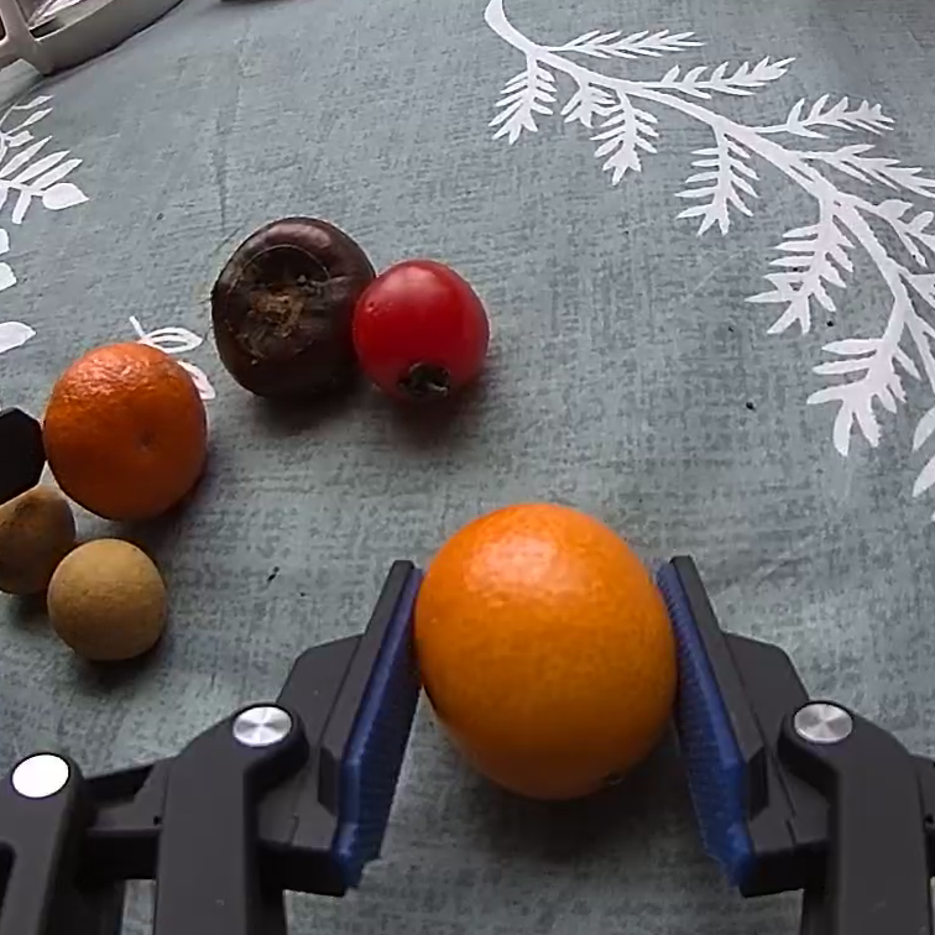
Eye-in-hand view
Prompt: Does the cherry tomato at (422,320) stretch wider than 0.51 inches? Reply YES or NO.
Response: YES

Prompt: distance from camera to the dark purple-brown fruit at (285,298) in inches?
Response: 6.5

Prompt: closest to cam between the orange at (538,621) and the cherry tomato at (422,320)?
Response: orange

